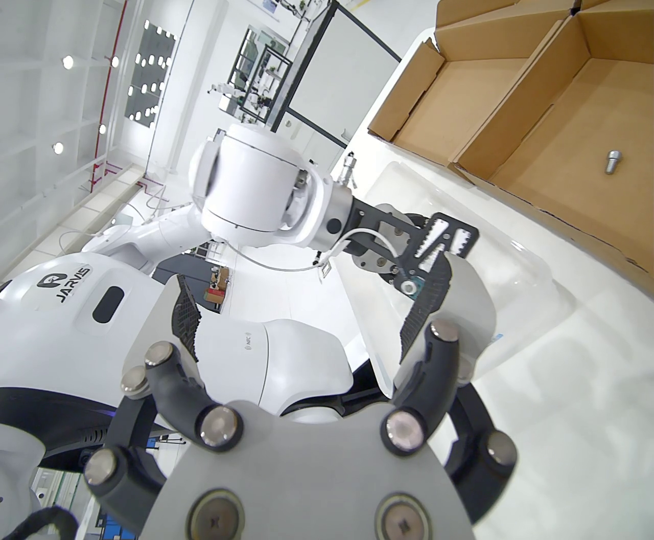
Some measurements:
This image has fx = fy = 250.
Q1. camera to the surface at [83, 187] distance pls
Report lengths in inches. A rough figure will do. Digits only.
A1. 206

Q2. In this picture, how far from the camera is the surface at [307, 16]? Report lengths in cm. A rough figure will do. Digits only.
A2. 476

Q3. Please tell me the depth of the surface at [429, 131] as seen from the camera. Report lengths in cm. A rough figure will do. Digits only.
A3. 49

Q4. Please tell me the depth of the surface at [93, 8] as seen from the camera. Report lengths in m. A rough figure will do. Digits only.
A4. 3.50

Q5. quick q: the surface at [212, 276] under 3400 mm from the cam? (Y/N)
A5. N

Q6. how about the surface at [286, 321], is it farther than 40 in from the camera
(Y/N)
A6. N

